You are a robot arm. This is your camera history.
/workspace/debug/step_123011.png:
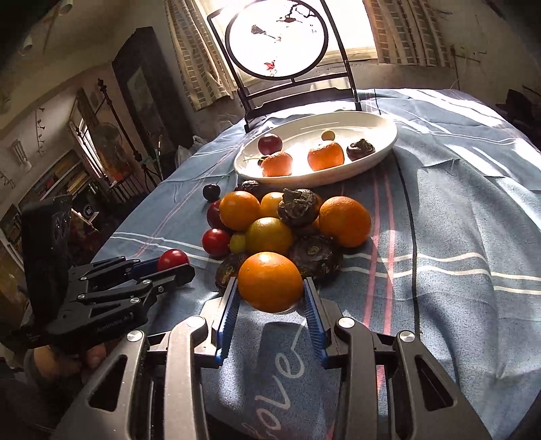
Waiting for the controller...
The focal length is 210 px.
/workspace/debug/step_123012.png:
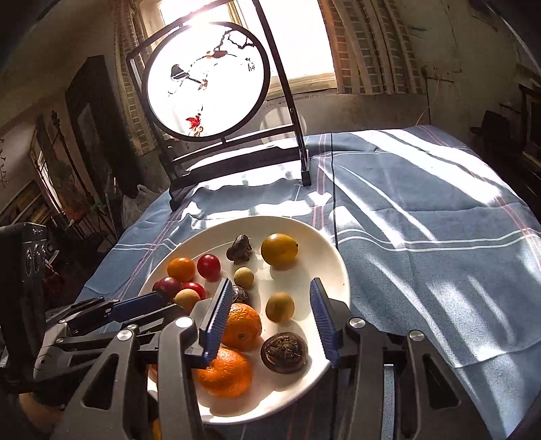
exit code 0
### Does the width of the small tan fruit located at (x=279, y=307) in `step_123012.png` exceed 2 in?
No

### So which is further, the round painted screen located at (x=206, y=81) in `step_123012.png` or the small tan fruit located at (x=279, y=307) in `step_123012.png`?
The round painted screen

